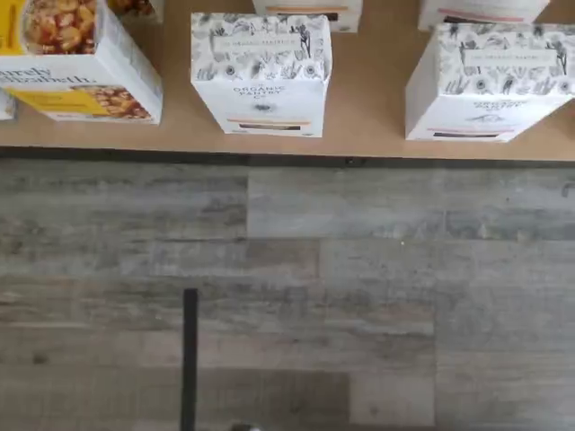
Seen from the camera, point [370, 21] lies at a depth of 26 inches.
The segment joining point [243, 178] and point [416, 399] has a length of 14 inches.
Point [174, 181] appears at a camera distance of 29 inches.
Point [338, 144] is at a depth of 26 inches.
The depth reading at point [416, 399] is 27 inches.
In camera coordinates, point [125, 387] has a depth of 28 inches.
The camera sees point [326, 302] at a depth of 28 inches.
